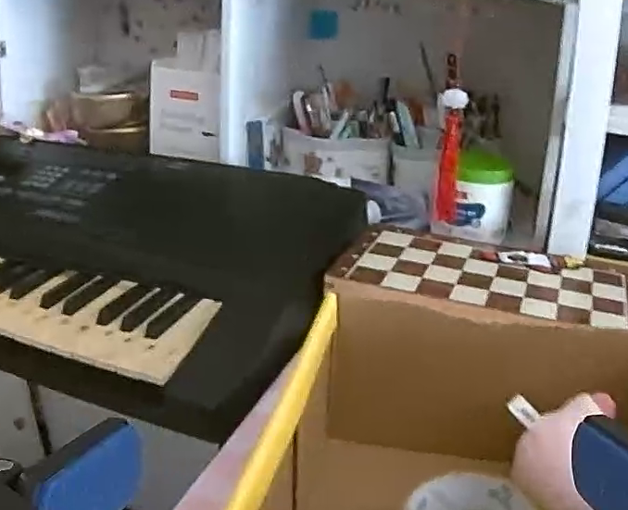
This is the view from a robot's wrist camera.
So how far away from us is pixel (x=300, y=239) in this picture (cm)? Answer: approximately 67.9 cm
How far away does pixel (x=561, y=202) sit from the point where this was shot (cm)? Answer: approximately 65.5 cm
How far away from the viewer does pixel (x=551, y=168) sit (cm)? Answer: approximately 67.6 cm
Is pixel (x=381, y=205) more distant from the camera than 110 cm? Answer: no
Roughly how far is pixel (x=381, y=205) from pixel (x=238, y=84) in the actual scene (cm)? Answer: approximately 23.0 cm
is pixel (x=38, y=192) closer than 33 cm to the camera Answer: no
